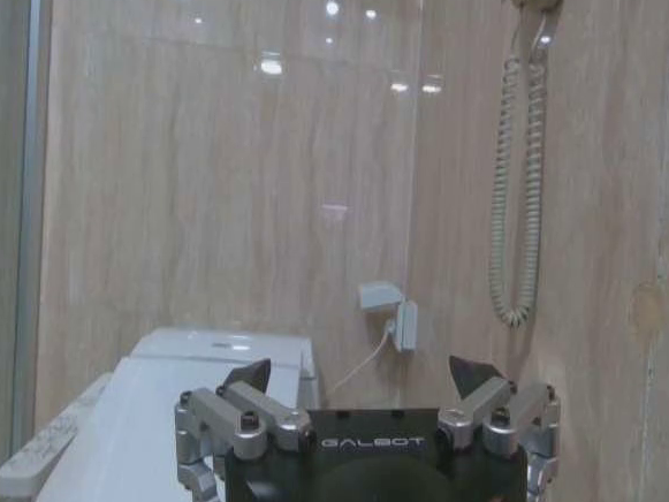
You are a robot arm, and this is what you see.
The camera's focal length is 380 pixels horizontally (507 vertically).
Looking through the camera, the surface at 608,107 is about 331 mm away.
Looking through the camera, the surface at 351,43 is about 1056 mm away.
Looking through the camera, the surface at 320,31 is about 1053 mm away.
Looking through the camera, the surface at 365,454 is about 128 mm away.
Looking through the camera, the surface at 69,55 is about 1037 mm away.
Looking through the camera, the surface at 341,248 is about 1037 mm away.
